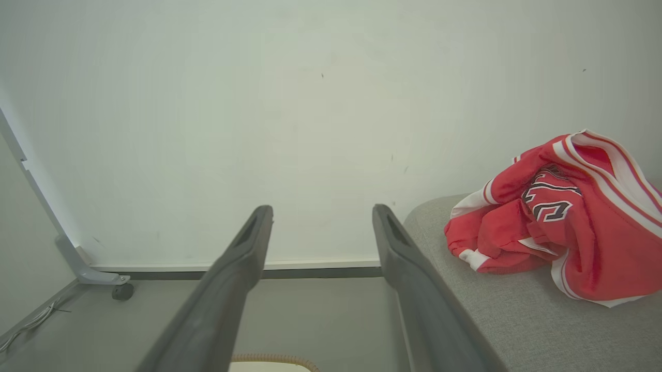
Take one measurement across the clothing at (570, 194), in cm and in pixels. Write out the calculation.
Real size ≈ 14.8 cm
Opposite edges: (551, 265), (588, 131)
Size in the image = √((588 - 551)² + (265 - 131)²) = 139 px
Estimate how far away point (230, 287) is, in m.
0.073
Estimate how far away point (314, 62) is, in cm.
54.5
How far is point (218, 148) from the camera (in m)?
0.654
